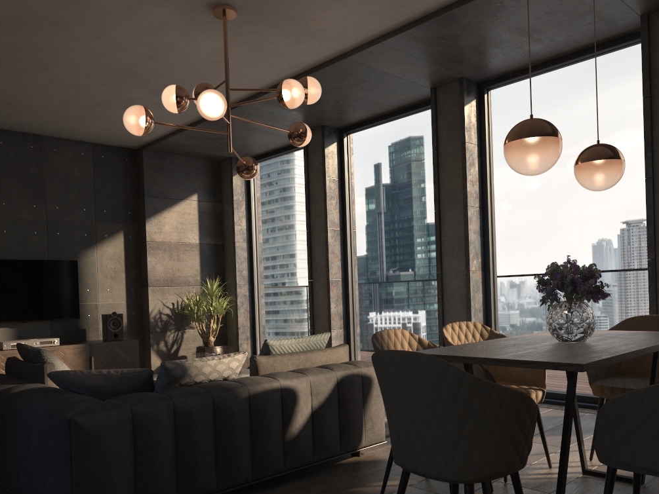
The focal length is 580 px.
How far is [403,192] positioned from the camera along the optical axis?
640 cm

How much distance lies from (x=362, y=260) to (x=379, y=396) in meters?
3.33

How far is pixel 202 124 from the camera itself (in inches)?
265

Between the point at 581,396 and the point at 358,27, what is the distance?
11.6ft

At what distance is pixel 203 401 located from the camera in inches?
108

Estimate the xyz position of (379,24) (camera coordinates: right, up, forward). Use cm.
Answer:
(38, 167, 454)

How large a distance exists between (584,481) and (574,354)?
1.16 metres

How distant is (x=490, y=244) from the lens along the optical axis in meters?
5.56

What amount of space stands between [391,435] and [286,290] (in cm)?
582

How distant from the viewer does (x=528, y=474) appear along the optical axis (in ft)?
10.2

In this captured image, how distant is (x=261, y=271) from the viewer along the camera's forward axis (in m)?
8.24

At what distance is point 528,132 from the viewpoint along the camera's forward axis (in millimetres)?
2426

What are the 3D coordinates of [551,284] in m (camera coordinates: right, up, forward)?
(1.08, -0.18, 2.79)

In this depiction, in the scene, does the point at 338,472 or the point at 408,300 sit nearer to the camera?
the point at 338,472

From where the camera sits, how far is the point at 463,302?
5475 mm

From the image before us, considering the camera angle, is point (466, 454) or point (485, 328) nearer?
point (466, 454)

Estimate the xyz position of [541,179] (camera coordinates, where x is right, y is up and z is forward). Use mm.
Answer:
(1896, 603, 5253)

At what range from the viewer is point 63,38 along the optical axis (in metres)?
4.59

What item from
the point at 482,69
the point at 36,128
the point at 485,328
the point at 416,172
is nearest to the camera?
the point at 485,328

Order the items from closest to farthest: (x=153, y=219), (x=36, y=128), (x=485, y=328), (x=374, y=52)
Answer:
(x=485, y=328) < (x=374, y=52) < (x=36, y=128) < (x=153, y=219)

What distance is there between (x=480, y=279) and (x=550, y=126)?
10.6 feet

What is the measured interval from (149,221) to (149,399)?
5.45 metres

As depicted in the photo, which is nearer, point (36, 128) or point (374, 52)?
point (374, 52)
